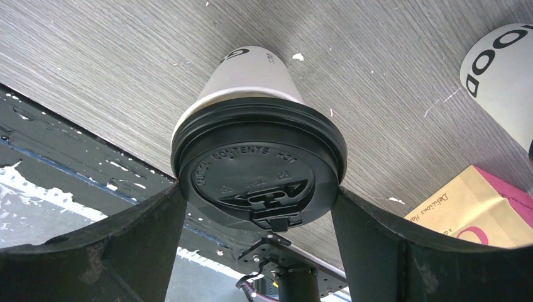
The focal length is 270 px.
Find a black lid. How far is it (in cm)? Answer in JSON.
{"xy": [259, 148], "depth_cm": 11.4}
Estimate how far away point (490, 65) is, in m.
0.204
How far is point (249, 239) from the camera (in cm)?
39.3
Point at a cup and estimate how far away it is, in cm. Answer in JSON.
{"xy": [496, 66], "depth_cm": 19.9}
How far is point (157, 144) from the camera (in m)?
0.283
